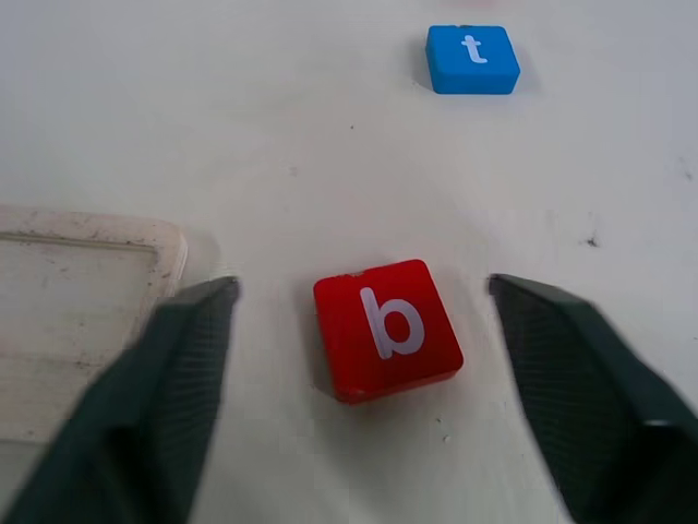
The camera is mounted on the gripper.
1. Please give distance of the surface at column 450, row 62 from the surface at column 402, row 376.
13.1 centimeters.
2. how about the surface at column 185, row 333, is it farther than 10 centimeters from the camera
No.
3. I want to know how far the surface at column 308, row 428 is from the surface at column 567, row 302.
7.6 centimeters.
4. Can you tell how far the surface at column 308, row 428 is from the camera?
11.9 centimeters.
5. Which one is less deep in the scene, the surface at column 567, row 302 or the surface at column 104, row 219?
The surface at column 567, row 302.
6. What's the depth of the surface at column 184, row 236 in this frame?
14.3 centimeters.
